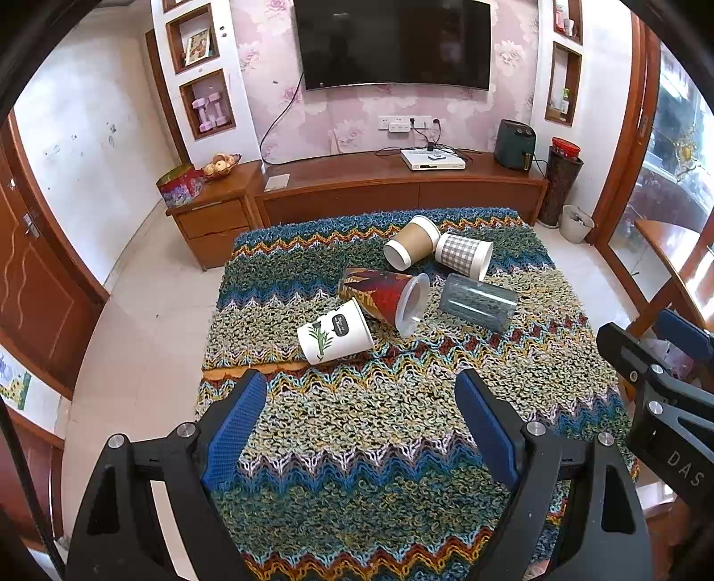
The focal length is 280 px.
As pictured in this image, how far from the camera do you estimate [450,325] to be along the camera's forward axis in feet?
1.287

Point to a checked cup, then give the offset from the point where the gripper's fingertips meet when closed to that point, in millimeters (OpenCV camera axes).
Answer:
(464, 255), offset (168, -103, 276)

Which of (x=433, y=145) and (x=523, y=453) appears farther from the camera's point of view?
(x=433, y=145)

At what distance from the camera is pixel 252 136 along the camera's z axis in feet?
4.237

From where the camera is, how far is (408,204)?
1.401 metres

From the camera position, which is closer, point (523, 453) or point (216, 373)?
point (523, 453)

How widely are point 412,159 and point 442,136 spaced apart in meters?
0.380

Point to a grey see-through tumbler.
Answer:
(478,302)

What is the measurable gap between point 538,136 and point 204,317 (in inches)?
91.97

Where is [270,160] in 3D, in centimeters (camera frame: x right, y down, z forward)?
(-55.0, -87.1, 151.1)

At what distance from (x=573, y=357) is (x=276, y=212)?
1.413 m

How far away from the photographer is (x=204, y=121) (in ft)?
3.835

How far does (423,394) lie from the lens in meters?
0.331

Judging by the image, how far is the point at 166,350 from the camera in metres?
1.156

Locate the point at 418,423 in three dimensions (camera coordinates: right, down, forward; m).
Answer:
(0.074, 0.152, 0.306)

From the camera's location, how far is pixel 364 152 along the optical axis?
153.6cm

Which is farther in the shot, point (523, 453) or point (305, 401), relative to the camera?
point (305, 401)

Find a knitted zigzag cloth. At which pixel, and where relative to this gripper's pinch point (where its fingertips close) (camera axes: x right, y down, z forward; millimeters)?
(357, 429), offset (0, 125, 178)

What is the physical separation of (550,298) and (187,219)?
153.3 centimetres

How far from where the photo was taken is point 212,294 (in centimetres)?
136.9

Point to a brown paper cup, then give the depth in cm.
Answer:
[413,242], 43.1 cm
